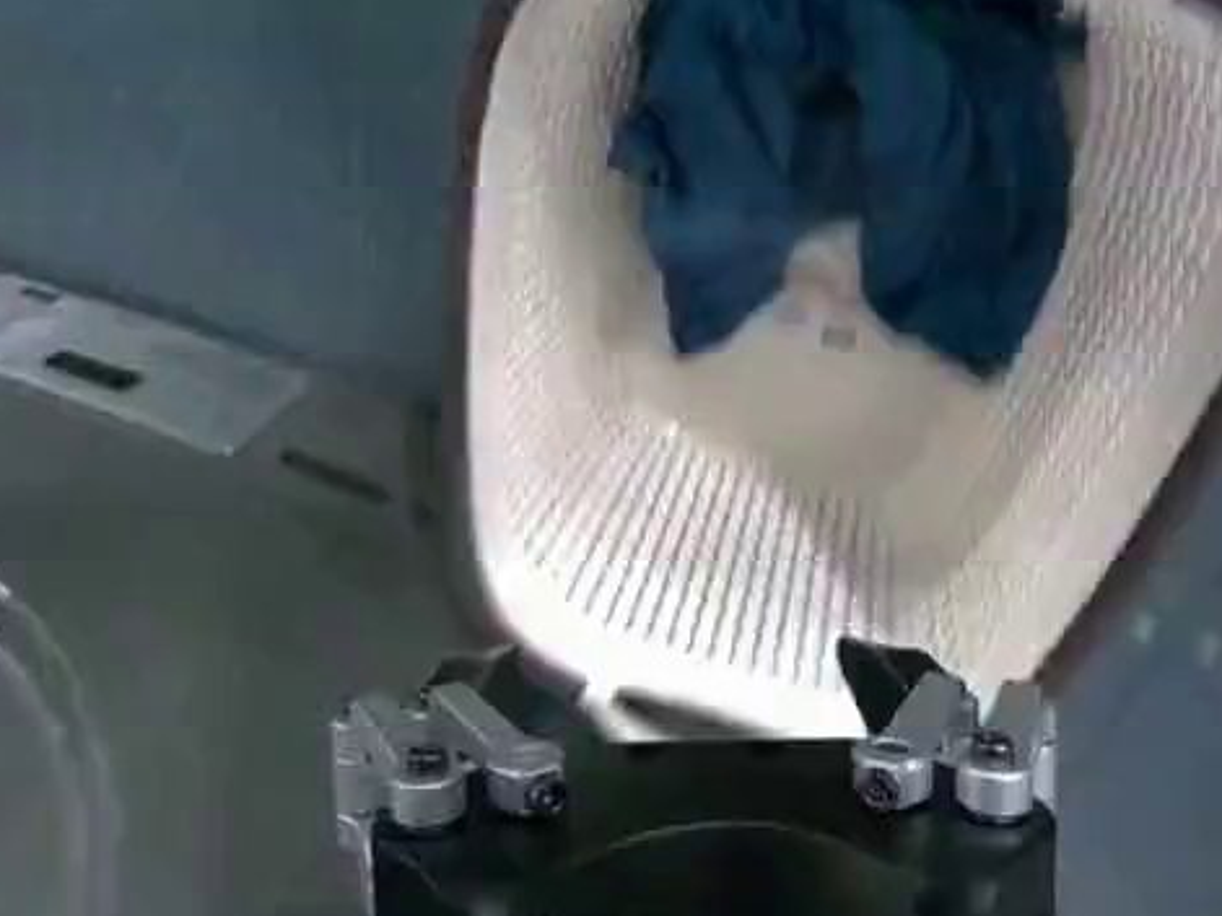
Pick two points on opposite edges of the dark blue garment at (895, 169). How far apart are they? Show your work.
True span: about 21.4 cm
Opposite edges: (613, 148), (1068, 182)
Span in pixels = sqrt((1068 - 613)^2 + (182 - 148)^2) = 456 px
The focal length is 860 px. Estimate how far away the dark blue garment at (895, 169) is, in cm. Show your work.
Depth = focal length * true span / span in pixels = 860 * 21.4 / 456 = 40.4 cm
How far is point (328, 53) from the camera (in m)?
0.51
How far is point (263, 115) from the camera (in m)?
0.54
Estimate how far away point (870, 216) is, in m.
0.44
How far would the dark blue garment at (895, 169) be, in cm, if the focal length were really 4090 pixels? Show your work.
Depth = focal length * true span / span in pixels = 4090 * 21.4 / 456 = 191.9 cm
